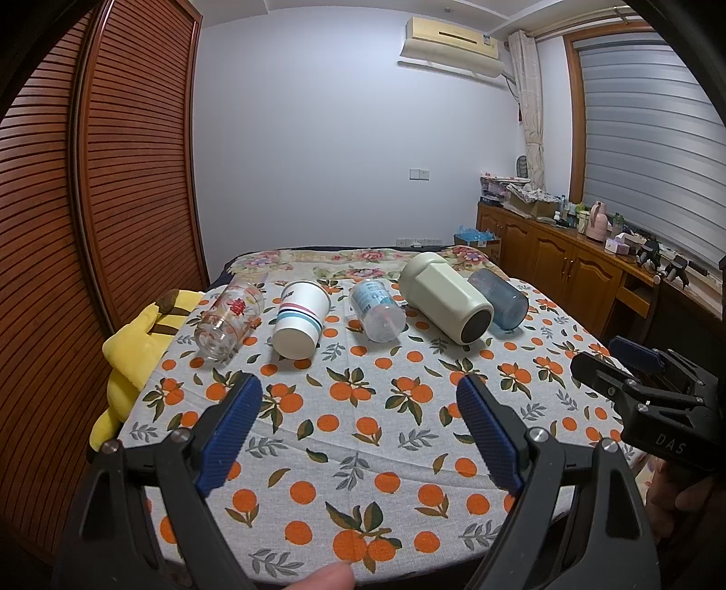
Input: To get to the orange-print cloth located at (x=359, y=464), must the yellow plush move right or left in the picture?
Output: right
Input: Is the orange-print cloth located at (x=359, y=464) supposed to come closer to the camera or go farther from the camera to get to the yellow plush?
Output: farther
Input: Which horizontal direction in the frame leads the paper cup to the yellow plush?
Output: left
Input: Does the paper cup measure narrower than 2 centimetres? Return a boolean.
Output: False
Input: Which vertical direction in the frame gets the orange-print cloth located at (x=359, y=464) over to the yellow plush?
Output: up
Input: As the frame is displayed, does the orange-print cloth located at (x=359, y=464) sit down or up from the paper cup?
Output: down
